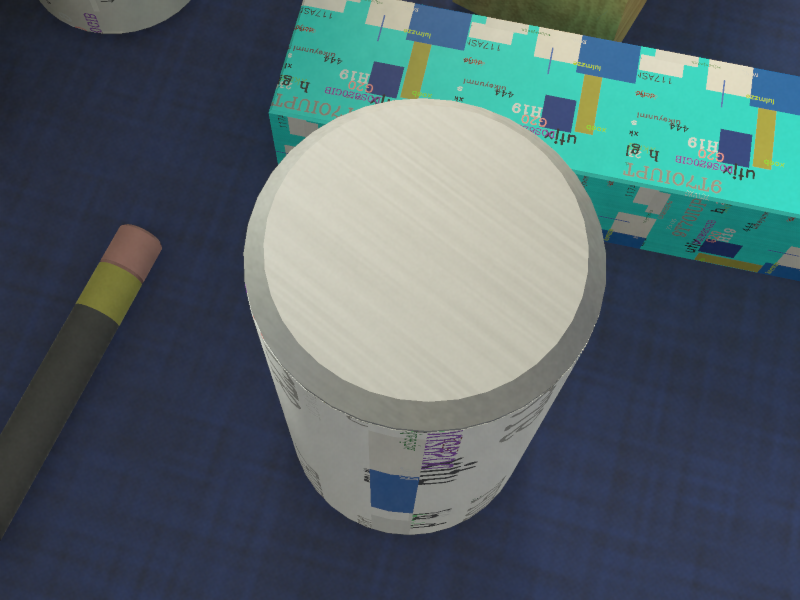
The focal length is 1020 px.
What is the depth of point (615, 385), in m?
0.301
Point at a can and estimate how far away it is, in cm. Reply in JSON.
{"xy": [420, 304], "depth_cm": 17.8}
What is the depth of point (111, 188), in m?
0.322
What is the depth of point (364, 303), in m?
0.178
